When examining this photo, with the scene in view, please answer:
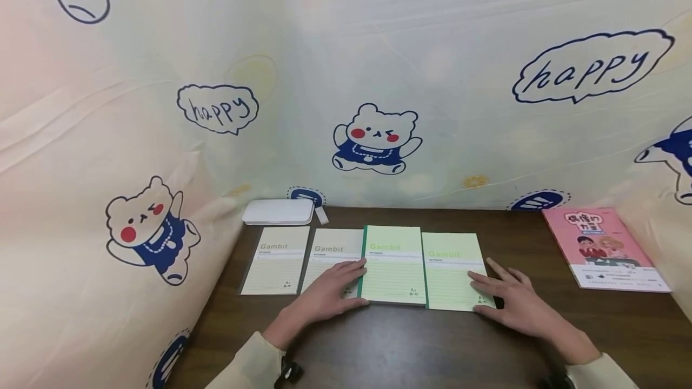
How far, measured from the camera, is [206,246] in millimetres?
585

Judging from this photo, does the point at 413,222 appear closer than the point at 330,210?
Yes

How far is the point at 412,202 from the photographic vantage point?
2.374ft

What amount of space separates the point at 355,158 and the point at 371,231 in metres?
0.219

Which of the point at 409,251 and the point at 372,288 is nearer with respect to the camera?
the point at 372,288

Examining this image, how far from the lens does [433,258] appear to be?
24.55 inches

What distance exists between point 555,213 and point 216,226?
35.48 inches

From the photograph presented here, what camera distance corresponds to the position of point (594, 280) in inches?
21.93

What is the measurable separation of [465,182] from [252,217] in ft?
2.027

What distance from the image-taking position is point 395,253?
61.9 centimetres

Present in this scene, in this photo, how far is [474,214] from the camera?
706 millimetres

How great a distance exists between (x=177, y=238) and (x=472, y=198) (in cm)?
70.6

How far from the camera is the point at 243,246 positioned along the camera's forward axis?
2.342 ft

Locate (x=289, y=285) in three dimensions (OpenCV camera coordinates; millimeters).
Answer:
(-159, 243, 607)

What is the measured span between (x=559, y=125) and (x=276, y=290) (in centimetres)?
69.7

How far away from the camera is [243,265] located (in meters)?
0.670

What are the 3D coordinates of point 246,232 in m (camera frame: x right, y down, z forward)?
(-0.324, 0.127, 0.756)

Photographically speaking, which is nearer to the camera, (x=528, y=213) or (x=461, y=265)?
(x=461, y=265)

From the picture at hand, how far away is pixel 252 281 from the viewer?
24.76 inches

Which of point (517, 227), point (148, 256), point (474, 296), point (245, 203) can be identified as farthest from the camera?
point (245, 203)

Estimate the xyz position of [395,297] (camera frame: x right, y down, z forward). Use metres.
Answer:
(0.085, 0.246, 0.542)

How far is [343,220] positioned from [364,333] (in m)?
0.309

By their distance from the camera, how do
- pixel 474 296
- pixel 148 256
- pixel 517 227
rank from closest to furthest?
pixel 148 256 → pixel 474 296 → pixel 517 227
